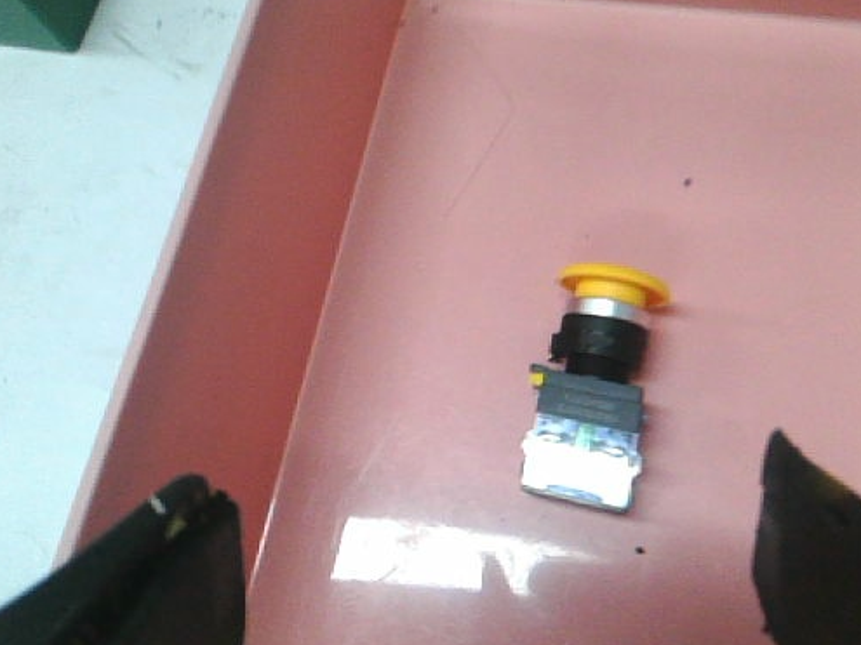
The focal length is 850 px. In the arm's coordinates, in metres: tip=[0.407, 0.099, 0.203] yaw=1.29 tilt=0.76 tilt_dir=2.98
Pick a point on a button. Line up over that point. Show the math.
Button: pixel (594, 393)
Spot straight below the gripper: (561, 605)
Error right in the image ≈ 0.016 m
Error up in the image ≈ 0.061 m
Image right, in the arm's axes = (cos(yaw), sin(yaw)) = (cos(1.29), sin(1.29)) = (0.277, 0.961)
Image up, in the arm's axes = (-sin(yaw), cos(yaw)) = (-0.961, 0.277)
Move = error right × image right + error up × image up = 0.016 × (0.277, 0.961) + 0.061 × (-0.961, 0.277) = (-0.054, 0.032) m
Target = tip + move = (0.407, 0.099) + (-0.054, 0.032) = (0.353, 0.131) m
Distance to move = √((-0.054)² + 0.032²) = 0.063 m
Lined up to begin with (within 0.02 m)? 0.063 ≥ 0.02, so no
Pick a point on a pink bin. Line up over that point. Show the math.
Pink bin: pixel (324, 195)
Spot straight below the gripper: (561, 605)
Error right in the image ≈ -0.076 m
Error up in the image ≈ 0.140 m
Image right, in the arm's axes = (cos(yaw), sin(yaw)) = (cos(1.29), sin(1.29)) = (0.277, 0.961)
Image up, in the arm's axes = (-sin(yaw), cos(yaw)) = (-0.961, 0.277)
Move = error right × image right + error up × image up = -0.076 × (0.277, 0.961) + 0.140 × (-0.961, 0.277) = (-0.156, -0.034) m
Target = tip + move = (0.407, 0.099) + (-0.156, -0.034) = (0.251, 0.065) m
Distance to move = √((-0.156)² + (-0.034)²) = 0.160 m
Lined up to begin with (within 0.02 m)? 0.160 ≥ 0.02, so no
